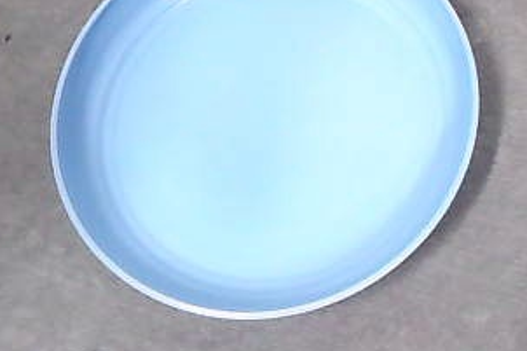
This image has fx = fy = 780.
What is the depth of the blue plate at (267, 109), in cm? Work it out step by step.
Real span ≈ 19.6 cm
Opposite edges: (53, 118), (477, 118)
Span in pixels = 477 - 53 = 424 px
Depth = focal length * real span / span in pixels = 780 * 19.6 / 424 = 36.1 cm
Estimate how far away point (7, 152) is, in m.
0.399
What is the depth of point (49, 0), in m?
0.427
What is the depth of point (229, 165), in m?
0.375
